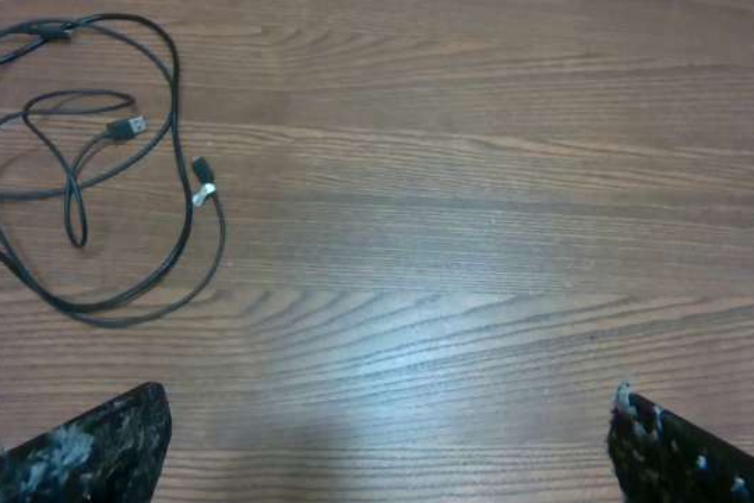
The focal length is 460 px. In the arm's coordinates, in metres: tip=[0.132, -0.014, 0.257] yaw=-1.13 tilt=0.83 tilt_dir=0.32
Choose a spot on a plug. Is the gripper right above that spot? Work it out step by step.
Plug: at (126, 127)
Spot straight below the gripper: (348, 423)
Gap right in the picture ≈ -0.207 m
Gap up in the picture ≈ 0.243 m
Picture right, in the arm's axes = (cos(yaw), sin(yaw)) = (cos(-1.13), sin(-1.13)) = (0.427, -0.904)
Picture up, in the arm's axes = (-sin(yaw), cos(yaw)) = (0.904, 0.427)
Move = gap right × picture right + gap up × picture up = -0.207 × (0.427, -0.904) + 0.243 × (0.904, 0.427) = (0.131, 0.291) m
Goal = tip + move = (0.132, -0.014) + (0.131, 0.291) = (0.263, 0.277) m
Distance to move = √(0.131² + 0.291²) = 0.319 m
Lined up (within 0.02 m)? 0.319 ≥ 0.02, so no
